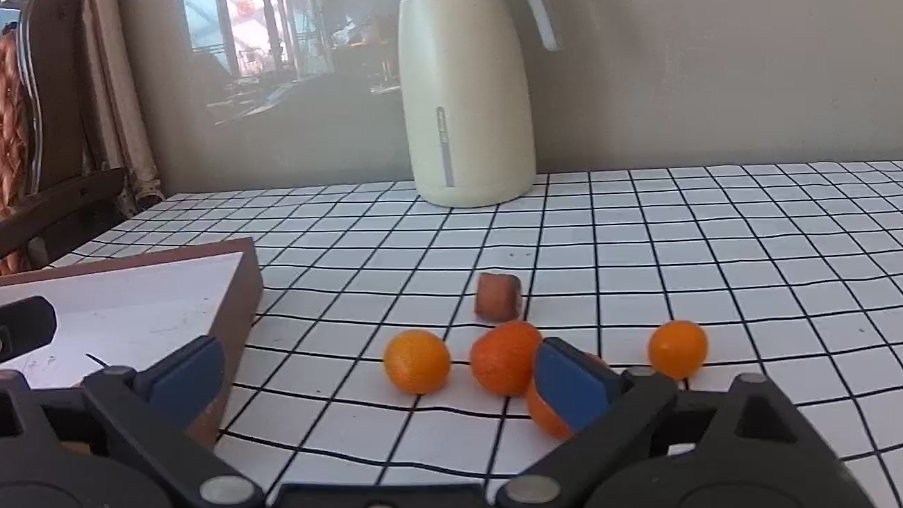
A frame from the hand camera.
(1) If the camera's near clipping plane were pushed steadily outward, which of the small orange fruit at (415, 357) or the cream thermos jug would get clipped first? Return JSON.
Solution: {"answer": "the small orange fruit"}
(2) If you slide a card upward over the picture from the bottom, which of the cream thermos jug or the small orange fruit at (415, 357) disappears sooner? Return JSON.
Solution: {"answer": "the small orange fruit"}
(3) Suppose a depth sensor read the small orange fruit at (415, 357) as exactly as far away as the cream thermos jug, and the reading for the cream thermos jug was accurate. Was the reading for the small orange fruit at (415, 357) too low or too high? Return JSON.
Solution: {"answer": "too high"}
